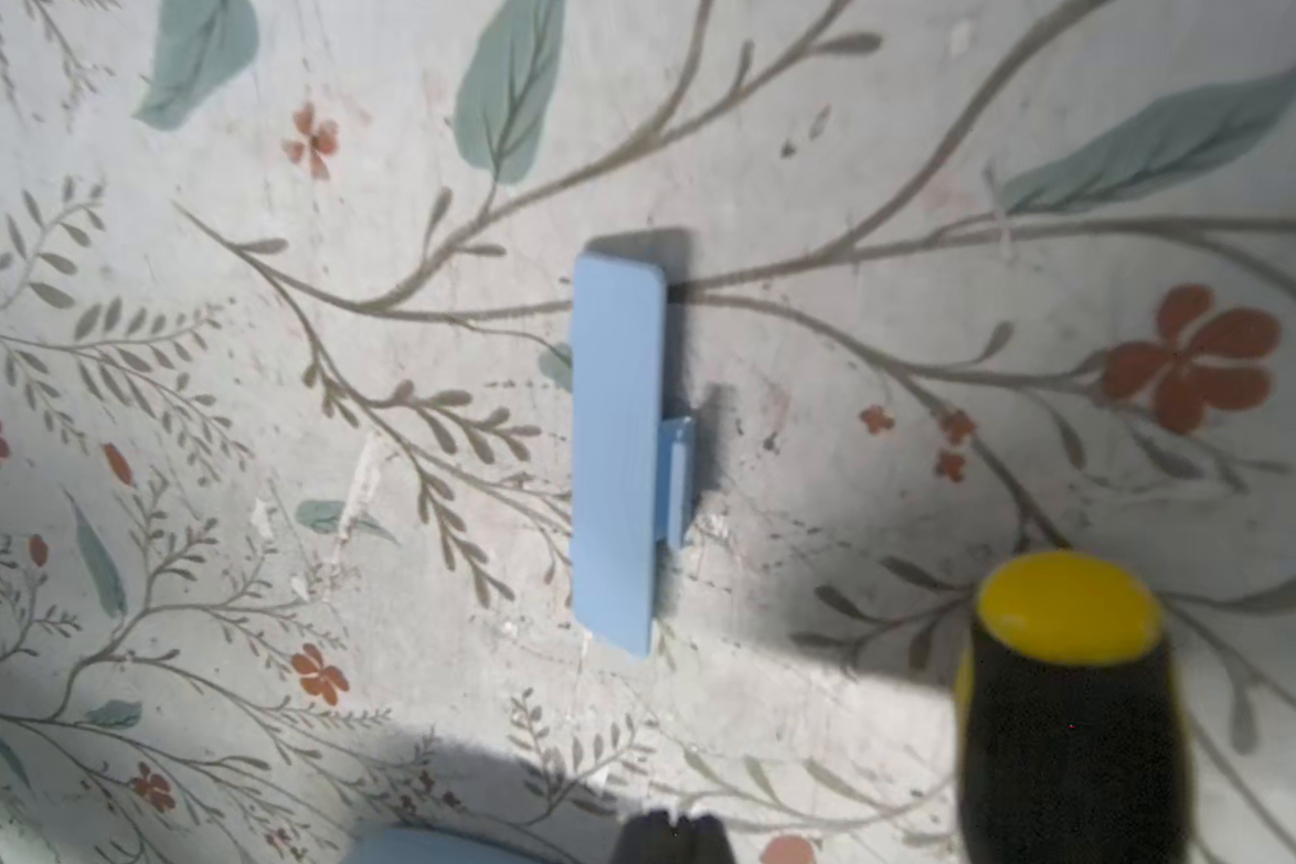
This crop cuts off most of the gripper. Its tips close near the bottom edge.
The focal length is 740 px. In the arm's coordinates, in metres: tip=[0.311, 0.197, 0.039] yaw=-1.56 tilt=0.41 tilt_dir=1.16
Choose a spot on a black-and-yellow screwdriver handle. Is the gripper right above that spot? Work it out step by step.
Black-and-yellow screwdriver handle: at (1070, 724)
Spot straight below the gripper: (756, 705)
Gap right in the picture: about 0.040 m
Gap up in the picture: about 0.027 m (measured in the arm's xy plane; from this camera angle, the point appears below the landing spot)
Picture right, in the arm's axes = (cos(yaw), sin(yaw)) = (cos(-1.56), sin(-1.56)) = (0.011, -1.000)
Picture up, in the arm's axes = (-sin(yaw), cos(yaw)) = (1.000, 0.011)
Move = gap right * picture right + gap up * picture up = 0.040 * (0.011, -1.000) + 0.027 * (1.000, 0.011) = (0.027, -0.040) m
Goal = tip + move = (0.311, 0.197) + (0.027, -0.040) = (0.338, 0.157) m
Length of the move = sqrt(0.027^2 + (-0.040)^2) = 0.048 m
Lined up (within 0.02 m)? 0.048 >= 0.02, so no
